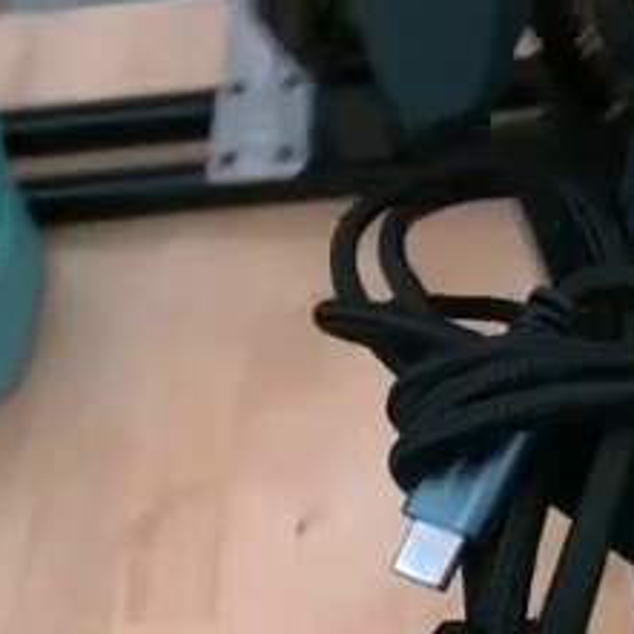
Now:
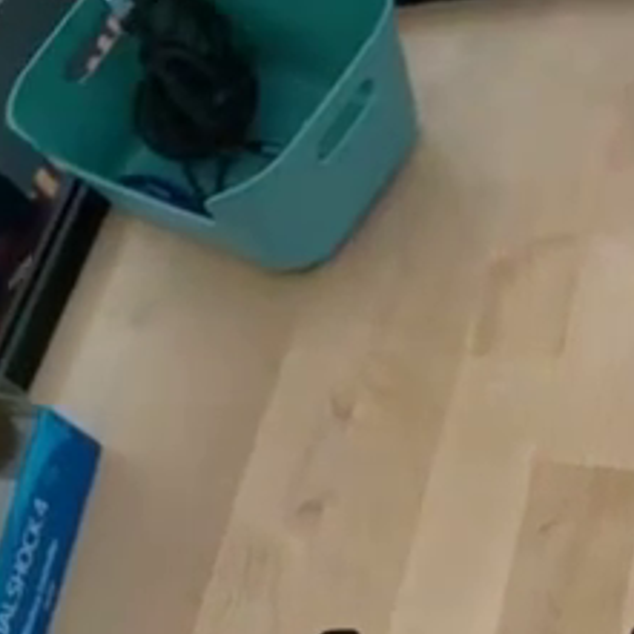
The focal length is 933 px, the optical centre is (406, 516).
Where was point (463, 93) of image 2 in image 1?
[85, 329]
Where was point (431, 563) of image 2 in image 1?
out of view
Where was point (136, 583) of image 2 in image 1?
out of view
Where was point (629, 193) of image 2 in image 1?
[265, 436]
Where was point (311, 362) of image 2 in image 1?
out of view
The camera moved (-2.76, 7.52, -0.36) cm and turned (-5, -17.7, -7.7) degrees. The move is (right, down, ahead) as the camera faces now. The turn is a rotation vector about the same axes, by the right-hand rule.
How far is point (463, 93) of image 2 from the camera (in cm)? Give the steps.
Match in image 1: (85, 329)
Lens distortion: small
Without the rotation = (85, 329) rotated by (5, 17.7, 7.7) degrees = (413, 233)
Shift in y = 233 - 93 = 140 px
Pixels from centre = 233 - 516 = -283 px
Depth = (focal length · move down - pixels from centre · move ahead) / shift = (933 · 7.52 - (-283) · (-0.36)) / 140 = (7016.16 - 101.88) / 140 = 6914.28 / 140 = 49.4 cm
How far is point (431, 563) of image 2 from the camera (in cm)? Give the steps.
Match in image 1: out of view, so can't triangulate
Depth by eye ≈ 39.1 cm
